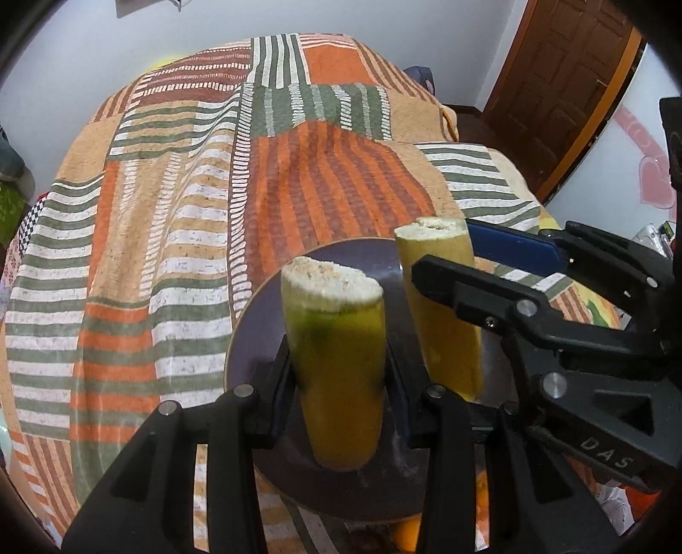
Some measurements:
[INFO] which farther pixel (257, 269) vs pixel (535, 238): pixel (257, 269)
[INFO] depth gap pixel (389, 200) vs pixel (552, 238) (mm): 137
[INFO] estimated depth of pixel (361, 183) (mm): 238
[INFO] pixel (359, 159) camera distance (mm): 261
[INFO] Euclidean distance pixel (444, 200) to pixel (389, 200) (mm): 59
